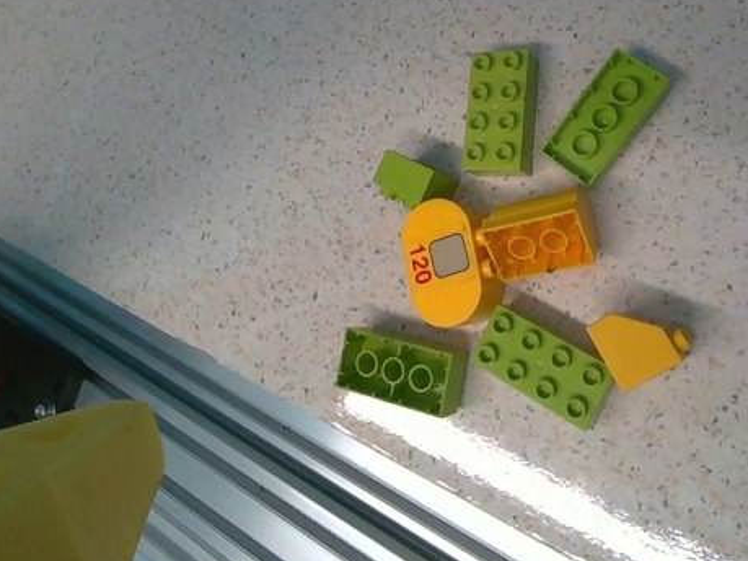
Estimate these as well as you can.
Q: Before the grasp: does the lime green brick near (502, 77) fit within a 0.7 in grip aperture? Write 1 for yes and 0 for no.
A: 0
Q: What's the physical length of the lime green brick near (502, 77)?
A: Roughly 2.5 in
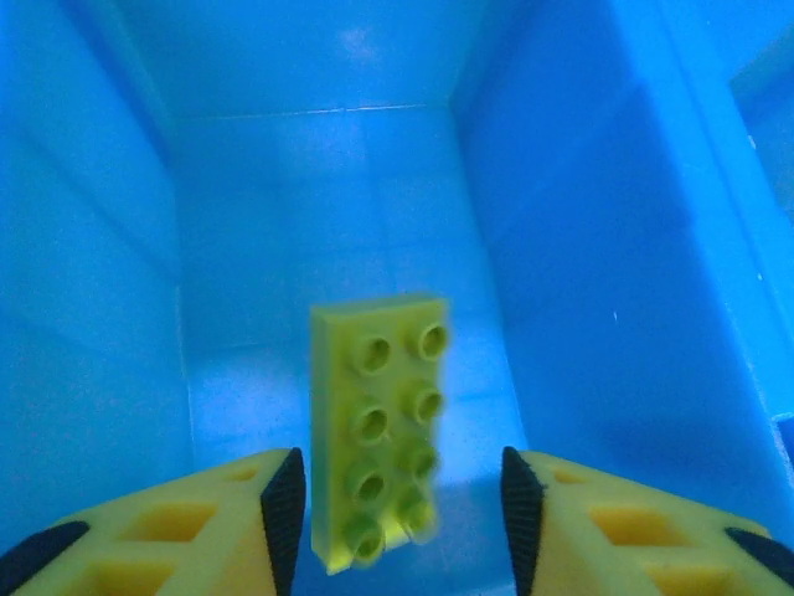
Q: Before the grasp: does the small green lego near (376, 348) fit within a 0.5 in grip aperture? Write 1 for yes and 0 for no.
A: 0
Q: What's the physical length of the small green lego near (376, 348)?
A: Roughly 2.3 in
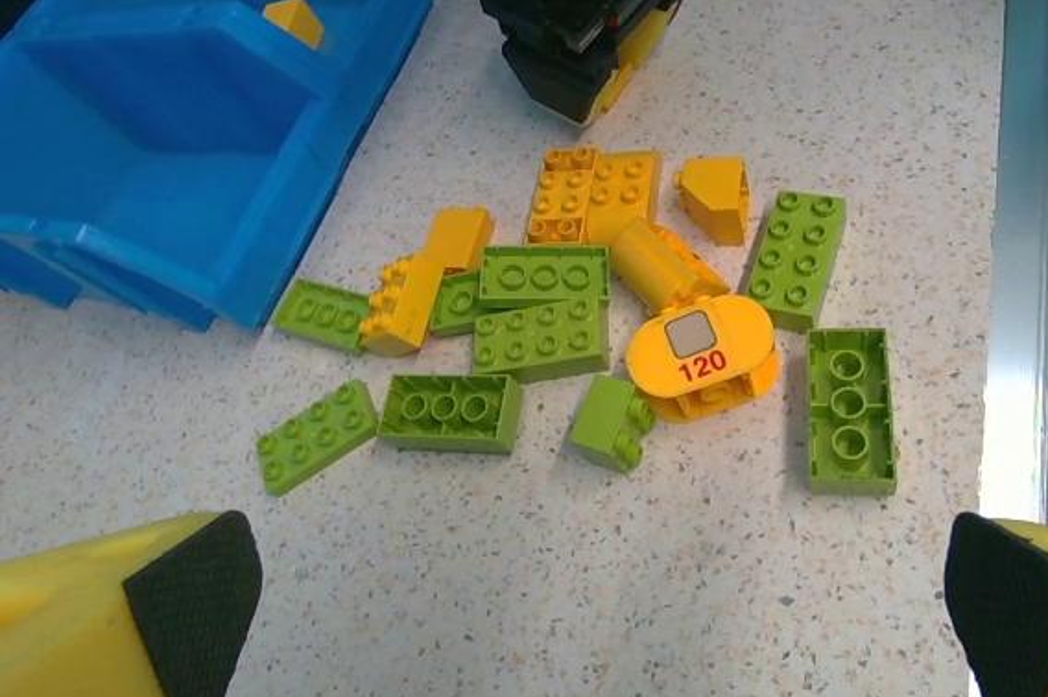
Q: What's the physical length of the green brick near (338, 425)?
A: Roughly 2.6 in
